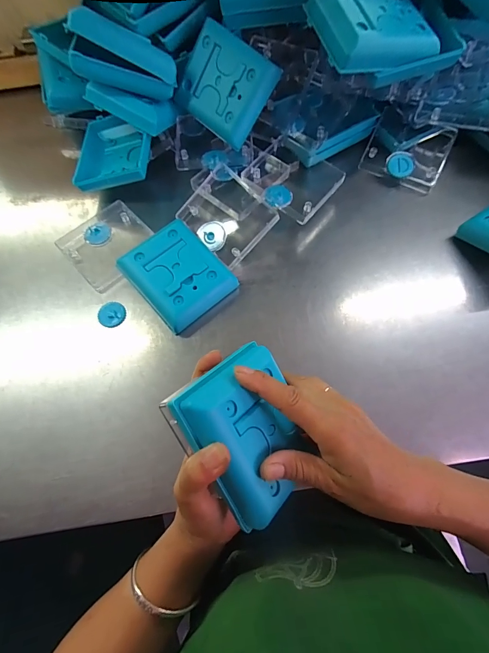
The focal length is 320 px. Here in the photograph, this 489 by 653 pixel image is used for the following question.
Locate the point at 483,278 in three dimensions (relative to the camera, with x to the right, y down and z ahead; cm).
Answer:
(27.6, -5.5, 38.1)

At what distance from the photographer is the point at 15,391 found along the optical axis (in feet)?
1.09

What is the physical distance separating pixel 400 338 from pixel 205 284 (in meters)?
0.22

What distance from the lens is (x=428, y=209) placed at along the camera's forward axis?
418mm

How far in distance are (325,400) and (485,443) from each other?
0.19 metres

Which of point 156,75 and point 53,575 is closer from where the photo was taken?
point 156,75

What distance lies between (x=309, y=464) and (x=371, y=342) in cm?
17.3

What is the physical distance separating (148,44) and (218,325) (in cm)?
31.4

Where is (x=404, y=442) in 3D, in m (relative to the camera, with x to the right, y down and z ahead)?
(0.154, 0.112, 0.311)

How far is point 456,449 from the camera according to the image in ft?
1.01

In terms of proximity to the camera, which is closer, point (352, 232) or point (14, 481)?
point (14, 481)

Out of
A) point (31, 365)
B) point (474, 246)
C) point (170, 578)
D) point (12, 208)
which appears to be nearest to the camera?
point (170, 578)

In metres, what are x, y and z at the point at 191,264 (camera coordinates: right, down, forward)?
(-0.058, -0.068, 0.358)

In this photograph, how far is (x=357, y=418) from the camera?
0.24m

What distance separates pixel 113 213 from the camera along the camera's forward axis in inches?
16.45

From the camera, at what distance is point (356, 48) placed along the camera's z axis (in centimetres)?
30.6

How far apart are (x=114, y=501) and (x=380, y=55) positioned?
1.615 feet

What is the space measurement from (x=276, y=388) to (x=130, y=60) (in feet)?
1.26

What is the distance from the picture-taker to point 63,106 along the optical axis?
432mm

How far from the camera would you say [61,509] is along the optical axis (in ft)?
0.97

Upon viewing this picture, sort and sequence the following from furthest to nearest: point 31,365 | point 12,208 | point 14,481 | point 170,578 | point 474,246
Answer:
point 12,208
point 474,246
point 31,365
point 14,481
point 170,578

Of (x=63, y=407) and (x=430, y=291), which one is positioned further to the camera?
(x=430, y=291)

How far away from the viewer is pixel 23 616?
3.510 feet
